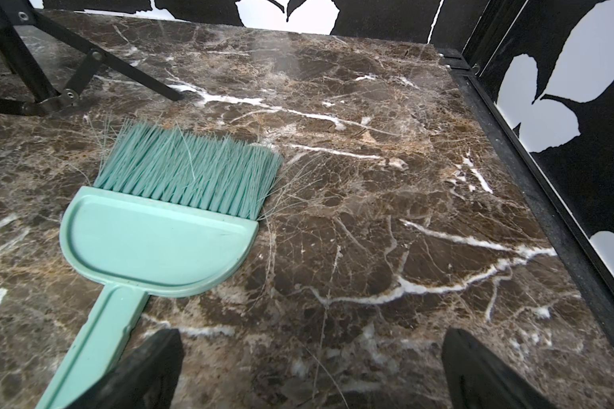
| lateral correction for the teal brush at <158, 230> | left |
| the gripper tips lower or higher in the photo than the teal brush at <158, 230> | lower |
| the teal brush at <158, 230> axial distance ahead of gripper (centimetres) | 8.2 |
